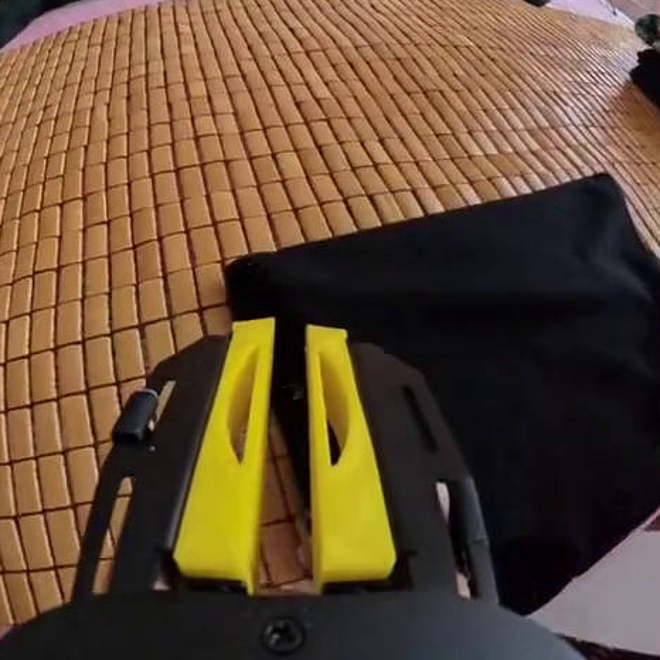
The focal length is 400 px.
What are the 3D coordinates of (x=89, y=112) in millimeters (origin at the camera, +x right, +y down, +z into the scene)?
(-260, -239, 347)

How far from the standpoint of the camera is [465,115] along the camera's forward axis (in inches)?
15.76

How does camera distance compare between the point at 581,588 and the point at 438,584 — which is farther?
the point at 581,588

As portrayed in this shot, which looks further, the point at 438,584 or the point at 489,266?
the point at 489,266

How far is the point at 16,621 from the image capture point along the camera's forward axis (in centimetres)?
16.4

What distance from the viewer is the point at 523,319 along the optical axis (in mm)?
276

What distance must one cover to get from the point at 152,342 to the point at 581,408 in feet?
1.008

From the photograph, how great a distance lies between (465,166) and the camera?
0.364 metres

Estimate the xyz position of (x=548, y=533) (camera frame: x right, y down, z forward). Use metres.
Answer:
(0.147, 0.134, 0.223)

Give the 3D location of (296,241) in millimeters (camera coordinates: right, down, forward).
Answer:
(-25, -67, 298)

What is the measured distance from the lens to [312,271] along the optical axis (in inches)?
10.90

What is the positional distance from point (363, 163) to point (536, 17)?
0.655 meters

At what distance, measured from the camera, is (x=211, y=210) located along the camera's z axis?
0.304 m

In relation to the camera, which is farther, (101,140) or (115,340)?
(101,140)

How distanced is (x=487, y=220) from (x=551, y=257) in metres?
0.063

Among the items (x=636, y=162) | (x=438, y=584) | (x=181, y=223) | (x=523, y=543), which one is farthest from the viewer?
(x=636, y=162)

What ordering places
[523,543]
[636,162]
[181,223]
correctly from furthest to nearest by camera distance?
[636,162] > [181,223] > [523,543]

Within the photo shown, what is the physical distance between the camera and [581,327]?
0.281 meters

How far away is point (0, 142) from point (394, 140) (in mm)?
441

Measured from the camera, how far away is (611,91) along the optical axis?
498 mm

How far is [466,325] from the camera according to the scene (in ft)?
0.890

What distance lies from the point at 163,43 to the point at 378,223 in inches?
15.65

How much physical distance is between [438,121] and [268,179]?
20.7cm
